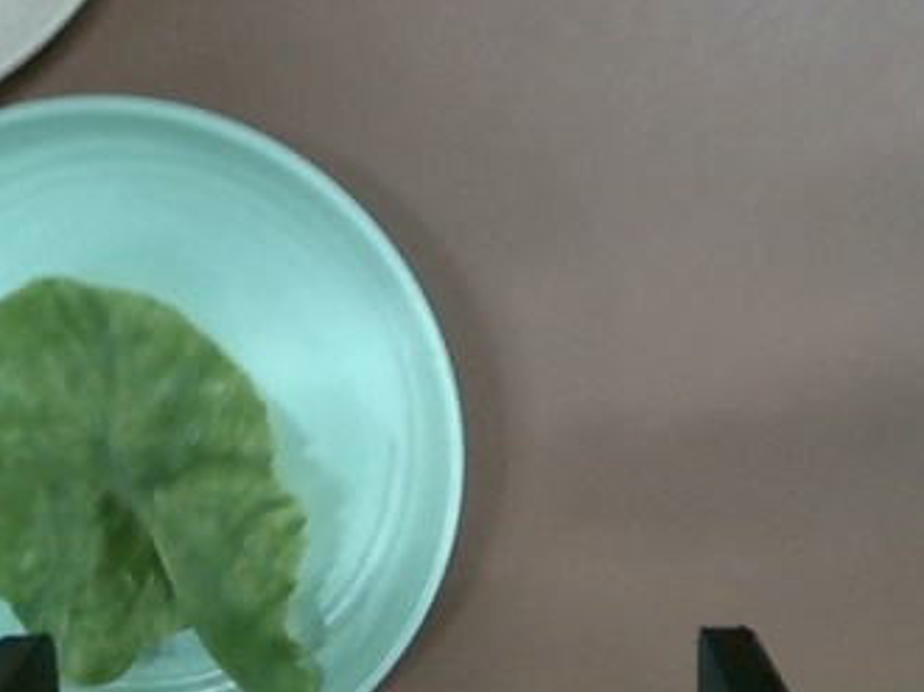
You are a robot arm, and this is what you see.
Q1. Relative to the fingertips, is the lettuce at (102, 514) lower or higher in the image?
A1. higher

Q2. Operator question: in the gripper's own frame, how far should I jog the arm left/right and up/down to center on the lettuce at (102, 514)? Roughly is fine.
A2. 86 mm to the left, 31 mm down

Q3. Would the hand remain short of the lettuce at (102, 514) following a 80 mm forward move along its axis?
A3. yes

